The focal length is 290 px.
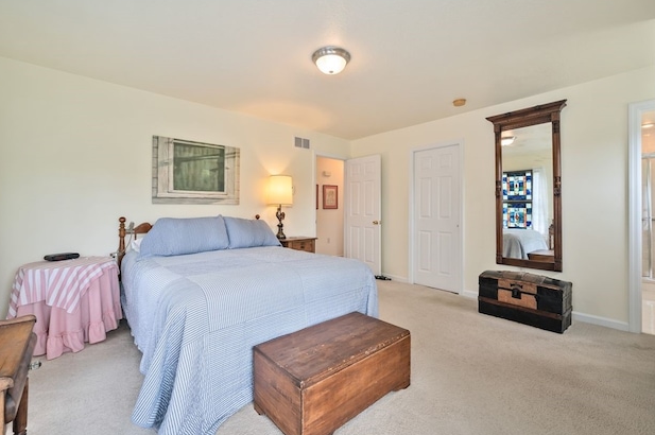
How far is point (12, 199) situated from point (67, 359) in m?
1.47

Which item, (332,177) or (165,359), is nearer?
(165,359)

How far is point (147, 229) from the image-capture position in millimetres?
3098

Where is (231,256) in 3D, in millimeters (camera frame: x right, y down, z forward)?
(-861, 348, 2586)

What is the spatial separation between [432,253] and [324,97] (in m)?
2.67

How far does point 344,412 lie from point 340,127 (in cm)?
389

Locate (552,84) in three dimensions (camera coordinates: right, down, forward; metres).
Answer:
(2.36, -1.40, 3.03)

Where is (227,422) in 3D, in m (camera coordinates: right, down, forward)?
(-0.53, 1.10, 1.54)

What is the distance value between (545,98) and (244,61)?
326cm

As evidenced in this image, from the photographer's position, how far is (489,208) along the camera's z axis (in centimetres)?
368

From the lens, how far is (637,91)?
272 centimetres

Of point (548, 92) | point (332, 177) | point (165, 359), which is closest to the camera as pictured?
point (165, 359)

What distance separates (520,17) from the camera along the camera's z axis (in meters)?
1.96

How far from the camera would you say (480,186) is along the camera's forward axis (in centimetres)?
377

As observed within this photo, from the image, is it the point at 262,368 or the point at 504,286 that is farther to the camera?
the point at 504,286

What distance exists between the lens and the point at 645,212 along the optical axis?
356cm

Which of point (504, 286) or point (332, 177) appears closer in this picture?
point (504, 286)

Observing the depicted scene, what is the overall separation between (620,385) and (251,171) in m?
4.02

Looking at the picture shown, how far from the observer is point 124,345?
7.87 feet

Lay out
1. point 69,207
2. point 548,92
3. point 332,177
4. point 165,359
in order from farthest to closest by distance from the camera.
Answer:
point 332,177
point 548,92
point 69,207
point 165,359

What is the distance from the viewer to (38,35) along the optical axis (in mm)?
2128

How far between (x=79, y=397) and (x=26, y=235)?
5.52 feet

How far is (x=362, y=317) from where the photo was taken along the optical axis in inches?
79.2
